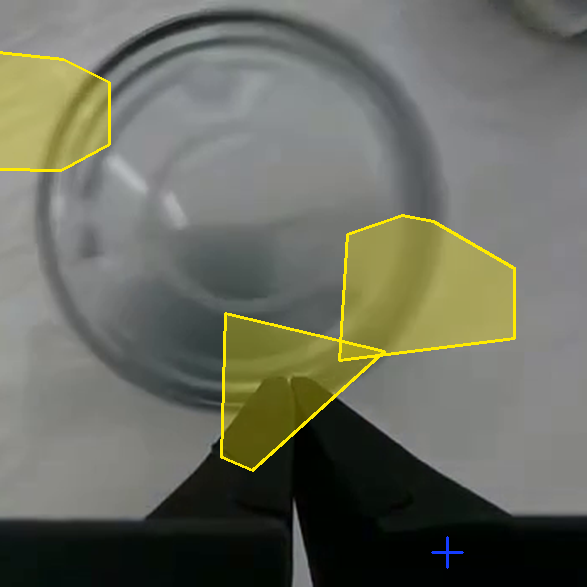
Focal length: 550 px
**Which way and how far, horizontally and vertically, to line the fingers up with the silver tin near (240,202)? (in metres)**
left: 0.008, up: 0.032

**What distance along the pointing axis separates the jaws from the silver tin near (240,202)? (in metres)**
0.052

